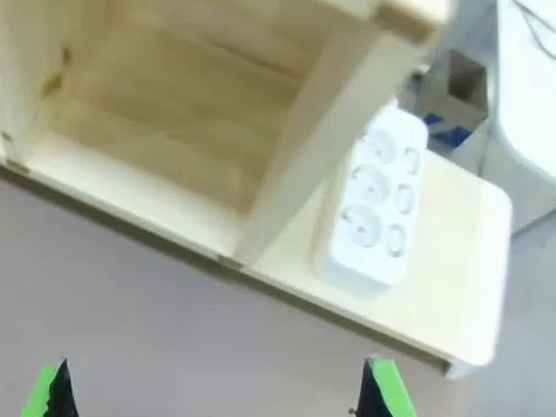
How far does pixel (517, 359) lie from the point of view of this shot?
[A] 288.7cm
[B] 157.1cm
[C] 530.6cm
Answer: [B]
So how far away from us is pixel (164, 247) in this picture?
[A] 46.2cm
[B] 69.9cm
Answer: [A]
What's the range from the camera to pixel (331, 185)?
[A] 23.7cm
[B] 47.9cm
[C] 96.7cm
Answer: [B]
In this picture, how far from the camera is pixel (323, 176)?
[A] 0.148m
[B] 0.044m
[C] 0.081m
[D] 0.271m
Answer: [D]
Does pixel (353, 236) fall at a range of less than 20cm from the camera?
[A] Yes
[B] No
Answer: [B]
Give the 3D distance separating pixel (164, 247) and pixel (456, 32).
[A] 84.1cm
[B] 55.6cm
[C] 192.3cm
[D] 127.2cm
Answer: [C]
